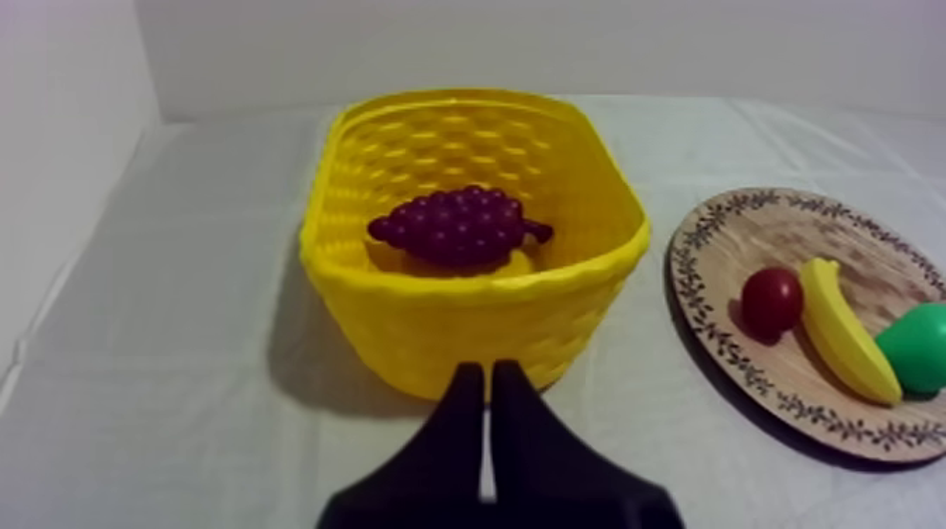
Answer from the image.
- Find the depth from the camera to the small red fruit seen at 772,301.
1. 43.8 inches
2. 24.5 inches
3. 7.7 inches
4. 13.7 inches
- 4
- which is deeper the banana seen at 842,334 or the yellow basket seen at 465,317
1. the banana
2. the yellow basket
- 1
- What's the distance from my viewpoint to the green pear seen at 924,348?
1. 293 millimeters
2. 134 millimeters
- 1
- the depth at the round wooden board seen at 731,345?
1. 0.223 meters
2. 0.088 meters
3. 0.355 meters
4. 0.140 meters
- 3
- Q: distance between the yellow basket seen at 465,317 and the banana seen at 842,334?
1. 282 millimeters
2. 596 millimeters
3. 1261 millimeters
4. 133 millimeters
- 1
